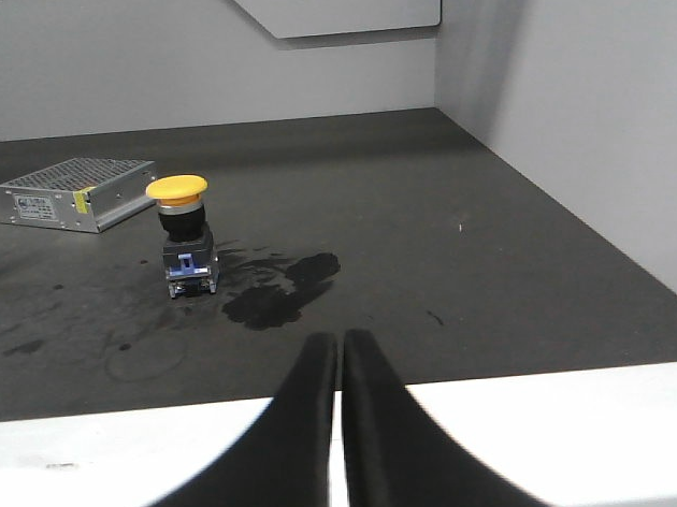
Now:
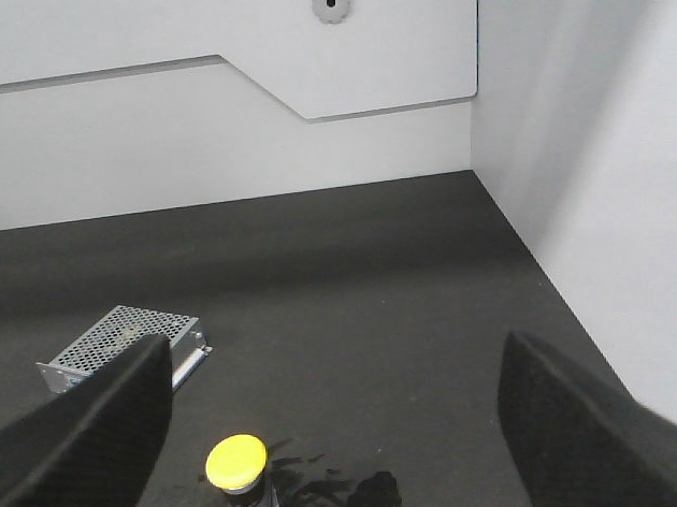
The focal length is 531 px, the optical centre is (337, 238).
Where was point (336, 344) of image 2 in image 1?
[291, 193]
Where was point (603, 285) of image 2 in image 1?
[544, 119]
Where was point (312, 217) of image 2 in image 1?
[278, 132]
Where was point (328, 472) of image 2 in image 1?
[271, 255]
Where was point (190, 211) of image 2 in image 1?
[159, 130]
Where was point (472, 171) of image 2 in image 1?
[436, 107]
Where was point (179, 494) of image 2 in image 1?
[119, 271]
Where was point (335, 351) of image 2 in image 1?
[289, 196]
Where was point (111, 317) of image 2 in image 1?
[67, 163]
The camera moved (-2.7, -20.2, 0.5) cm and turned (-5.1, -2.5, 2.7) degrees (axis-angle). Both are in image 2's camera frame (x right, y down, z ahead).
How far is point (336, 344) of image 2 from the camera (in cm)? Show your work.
In image 1: (291, 193)
Lens distortion: small
With the camera's turn undone = (291, 193) rotated by (5.1, 2.5, -2.7) degrees = (311, 147)
Disparity in y = 147 - 344 = -197 px
Pixels from centre = 147 - 238 = -91 px
Depth = (focal length * move down - pixels from centre * move ahead) / disparity = (531 * (-20.2) - (-91) * 0.5) / (-197) = (-10726.2 - (-45.5)) / (-197) = -10680.7 / (-197) = 54.2 cm
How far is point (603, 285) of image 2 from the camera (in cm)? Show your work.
In image 1: (544, 119)
Lens distortion: small
With the camera's turn undone = (544, 119) rotated by (5.1, 2.5, -2.7) degrees = (570, 55)
Disparity in y = 55 - 285 = -230 px
Pixels from centre = 55 - 238 = -183 px
Depth = (focal length * move down - pixels from centre * move ahead) / disparity = (531 * (-20.2) - (-183) * 0.5) / (-230) = (-10726.2 - (-91.5)) / (-230) = -10634.7 / (-230) = 46.2 cm
